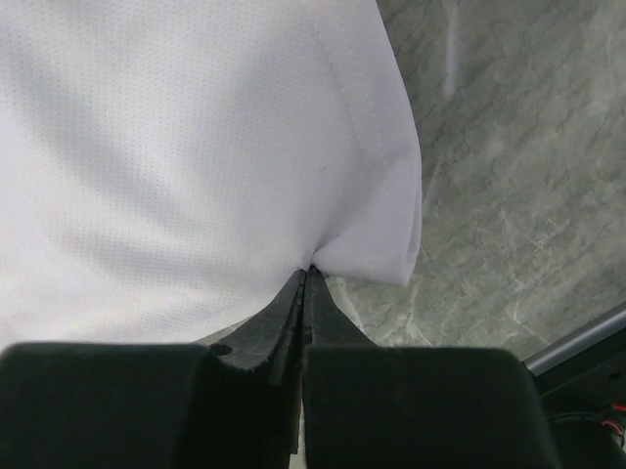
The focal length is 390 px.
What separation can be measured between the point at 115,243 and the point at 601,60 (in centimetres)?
17.6

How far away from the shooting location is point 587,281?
0.17 m

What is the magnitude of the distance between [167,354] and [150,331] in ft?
0.48

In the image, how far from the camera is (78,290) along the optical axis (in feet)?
0.50

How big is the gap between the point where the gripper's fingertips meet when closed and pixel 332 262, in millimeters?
13

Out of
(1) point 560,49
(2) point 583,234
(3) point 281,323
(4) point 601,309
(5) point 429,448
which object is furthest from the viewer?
(4) point 601,309

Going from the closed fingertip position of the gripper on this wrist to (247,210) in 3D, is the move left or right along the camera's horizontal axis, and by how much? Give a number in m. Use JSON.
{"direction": "left", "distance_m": 0.021}

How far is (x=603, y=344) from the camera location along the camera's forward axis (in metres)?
0.19

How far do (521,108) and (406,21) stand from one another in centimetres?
4.9

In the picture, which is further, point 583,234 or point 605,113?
point 583,234

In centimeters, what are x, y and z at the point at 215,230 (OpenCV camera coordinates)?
(-3.9, -0.1, 14.4)

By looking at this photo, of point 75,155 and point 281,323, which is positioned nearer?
point 281,323

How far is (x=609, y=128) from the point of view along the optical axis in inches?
5.15

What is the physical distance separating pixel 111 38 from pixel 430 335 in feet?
0.54

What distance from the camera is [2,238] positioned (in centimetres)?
13.5

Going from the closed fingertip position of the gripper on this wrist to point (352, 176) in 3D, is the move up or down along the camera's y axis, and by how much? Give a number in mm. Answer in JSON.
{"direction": "up", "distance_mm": 39}

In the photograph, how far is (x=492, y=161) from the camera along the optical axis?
0.13 metres

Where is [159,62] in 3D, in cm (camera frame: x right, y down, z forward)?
(-4.7, -5.0, 11.1)

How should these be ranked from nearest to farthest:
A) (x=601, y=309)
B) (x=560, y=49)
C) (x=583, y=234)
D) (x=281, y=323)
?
(x=281, y=323)
(x=560, y=49)
(x=583, y=234)
(x=601, y=309)

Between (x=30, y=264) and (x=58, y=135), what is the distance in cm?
5.5

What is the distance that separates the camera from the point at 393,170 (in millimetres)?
138

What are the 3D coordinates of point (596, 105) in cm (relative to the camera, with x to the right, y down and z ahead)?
(9.1, -4.2, 12.6)

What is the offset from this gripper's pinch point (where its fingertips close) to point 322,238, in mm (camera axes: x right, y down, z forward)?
(6, -16, 2)

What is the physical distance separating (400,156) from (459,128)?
0.02 meters

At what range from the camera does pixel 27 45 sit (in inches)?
4.08

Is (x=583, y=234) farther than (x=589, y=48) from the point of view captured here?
Yes

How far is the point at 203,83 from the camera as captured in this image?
116mm
